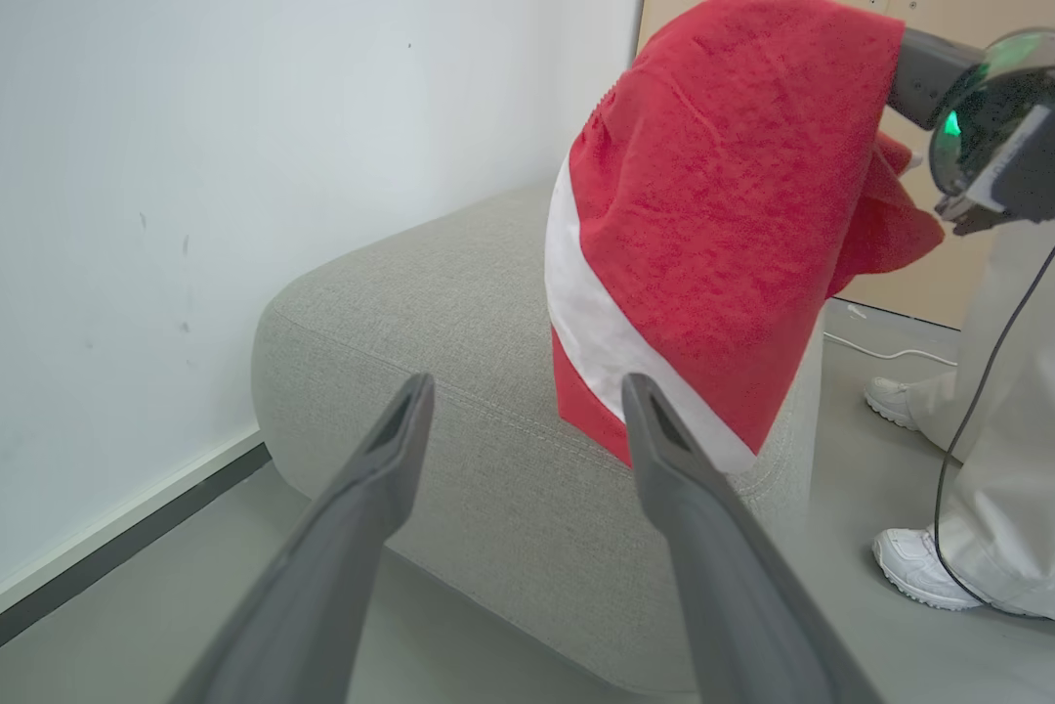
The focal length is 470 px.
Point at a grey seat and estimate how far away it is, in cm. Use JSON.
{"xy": [528, 531], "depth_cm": 38.3}
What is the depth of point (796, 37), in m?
0.181
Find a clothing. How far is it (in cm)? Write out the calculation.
Location: (733, 203)
Endpoints: (598, 107), (825, 297)
Size in pixels = sqrt((825 - 598)**2 + (297 - 107)**2) = 296 px
Physical size ~ 13.4 cm
Depth = focal length * physical size / size in pixels = 470 * 13.4 / 296 = 21.3 cm
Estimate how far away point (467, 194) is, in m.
0.935
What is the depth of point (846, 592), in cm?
62.2
